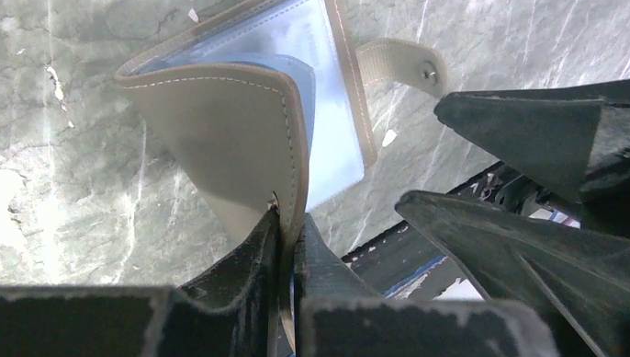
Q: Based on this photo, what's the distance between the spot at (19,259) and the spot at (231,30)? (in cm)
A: 11.3 centimeters
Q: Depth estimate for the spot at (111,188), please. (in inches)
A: It's about 5.8 inches away.
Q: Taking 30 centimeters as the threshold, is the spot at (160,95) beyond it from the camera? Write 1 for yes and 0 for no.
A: 0
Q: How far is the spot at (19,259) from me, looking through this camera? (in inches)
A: Depth: 5.5 inches.
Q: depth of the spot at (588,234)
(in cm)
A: 10.8 centimeters from the camera.
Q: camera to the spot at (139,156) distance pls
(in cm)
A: Maybe 14.6 centimeters.
